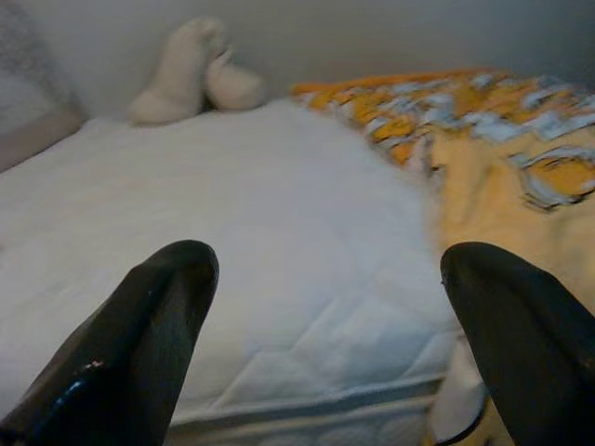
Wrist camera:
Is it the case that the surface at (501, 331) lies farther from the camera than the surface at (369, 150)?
no
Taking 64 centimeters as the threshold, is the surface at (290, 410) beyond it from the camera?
no
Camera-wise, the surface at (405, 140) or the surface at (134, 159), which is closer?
the surface at (405, 140)
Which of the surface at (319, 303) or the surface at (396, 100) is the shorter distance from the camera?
the surface at (319, 303)
